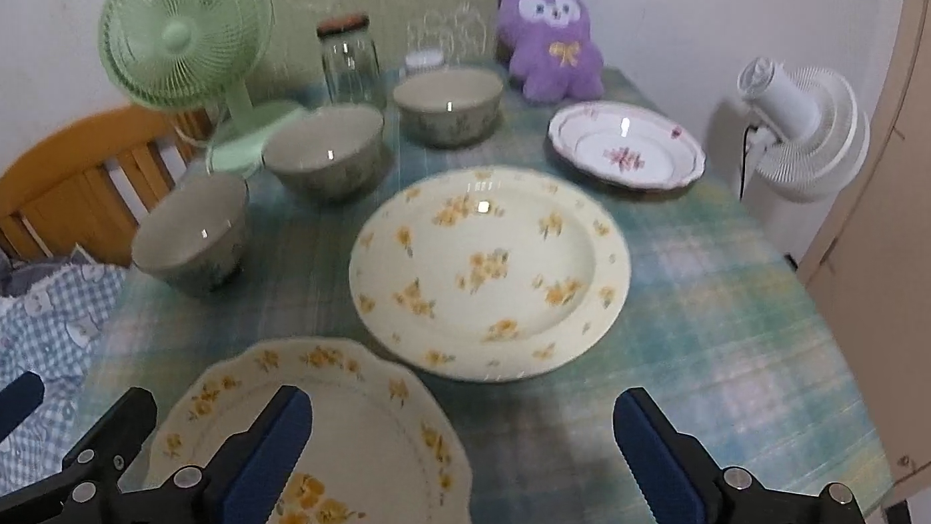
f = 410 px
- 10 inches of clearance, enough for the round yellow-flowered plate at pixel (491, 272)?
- Yes.
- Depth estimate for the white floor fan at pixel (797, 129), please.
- Roughly 19.9 inches from the viewpoint.
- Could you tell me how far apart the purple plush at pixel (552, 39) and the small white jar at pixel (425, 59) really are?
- Around 6.8 inches, point to point.
